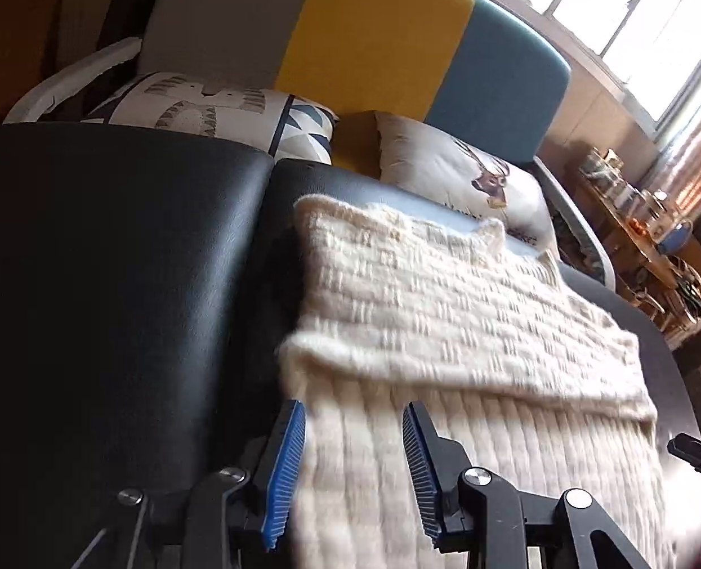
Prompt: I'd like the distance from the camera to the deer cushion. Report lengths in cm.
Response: 71.0 centimetres

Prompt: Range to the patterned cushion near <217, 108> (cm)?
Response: 53.5 centimetres

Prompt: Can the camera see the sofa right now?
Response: yes

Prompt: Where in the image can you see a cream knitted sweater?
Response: <454, 317>

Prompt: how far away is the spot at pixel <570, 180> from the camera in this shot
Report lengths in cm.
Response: 119.9 centimetres

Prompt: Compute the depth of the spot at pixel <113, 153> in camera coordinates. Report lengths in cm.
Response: 26.6 centimetres

